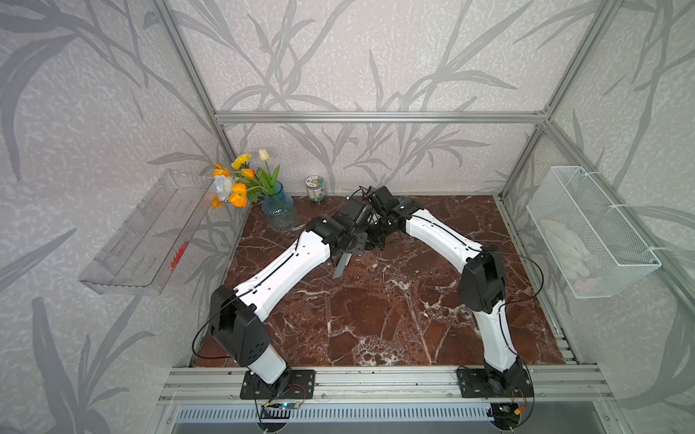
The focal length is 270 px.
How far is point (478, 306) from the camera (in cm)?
55.3
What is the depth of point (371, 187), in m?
1.243
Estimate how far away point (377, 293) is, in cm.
92.7
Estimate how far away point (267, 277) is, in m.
0.465
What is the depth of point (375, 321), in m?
0.869
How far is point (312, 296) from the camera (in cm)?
92.6
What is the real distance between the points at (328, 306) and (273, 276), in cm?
47.4
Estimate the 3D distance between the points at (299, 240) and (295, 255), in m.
0.037
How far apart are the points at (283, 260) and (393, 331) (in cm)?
51.6
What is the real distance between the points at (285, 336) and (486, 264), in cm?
63.7
